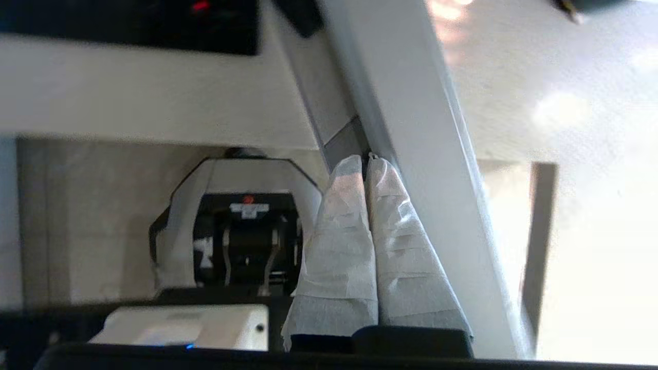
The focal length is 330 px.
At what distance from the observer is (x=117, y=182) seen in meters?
1.094

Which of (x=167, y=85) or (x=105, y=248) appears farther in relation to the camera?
(x=105, y=248)

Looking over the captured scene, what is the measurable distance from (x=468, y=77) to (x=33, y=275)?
140.0 centimetres

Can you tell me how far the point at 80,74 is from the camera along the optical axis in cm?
33.3

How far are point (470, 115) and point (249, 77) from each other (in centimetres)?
26.7

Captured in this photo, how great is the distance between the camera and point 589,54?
1.361ft

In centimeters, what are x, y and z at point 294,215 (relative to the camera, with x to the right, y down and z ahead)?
(-10.7, 8.7, 99.6)

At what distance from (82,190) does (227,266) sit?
56.5cm

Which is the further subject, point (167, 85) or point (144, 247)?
point (144, 247)

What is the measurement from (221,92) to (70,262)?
113.7 centimetres

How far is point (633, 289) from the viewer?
18.75 inches

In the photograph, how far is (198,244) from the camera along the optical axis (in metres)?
0.970

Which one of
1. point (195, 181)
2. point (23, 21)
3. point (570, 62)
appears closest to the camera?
point (23, 21)

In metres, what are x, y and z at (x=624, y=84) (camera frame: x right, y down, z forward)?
(0.383, -0.132, 0.428)

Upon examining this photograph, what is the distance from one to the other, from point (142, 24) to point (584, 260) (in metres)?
0.622

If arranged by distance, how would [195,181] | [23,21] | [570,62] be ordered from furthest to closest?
[195,181] → [570,62] → [23,21]

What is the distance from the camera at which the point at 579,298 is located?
18.44 inches

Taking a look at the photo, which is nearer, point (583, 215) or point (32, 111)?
point (32, 111)

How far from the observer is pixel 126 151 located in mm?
1091

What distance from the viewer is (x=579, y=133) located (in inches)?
16.96

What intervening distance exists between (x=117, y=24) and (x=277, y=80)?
0.541 ft

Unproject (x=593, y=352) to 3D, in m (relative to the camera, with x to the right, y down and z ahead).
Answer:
(0.389, 0.247, 0.485)

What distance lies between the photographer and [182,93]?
34.8 cm
